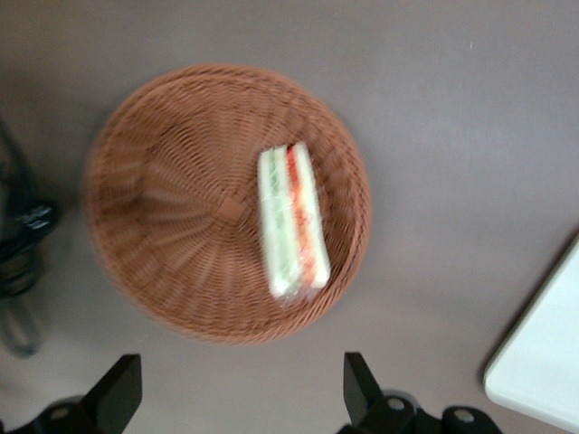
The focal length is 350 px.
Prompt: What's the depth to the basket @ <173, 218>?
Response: roughly 39.5 centimeters

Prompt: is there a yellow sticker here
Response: no

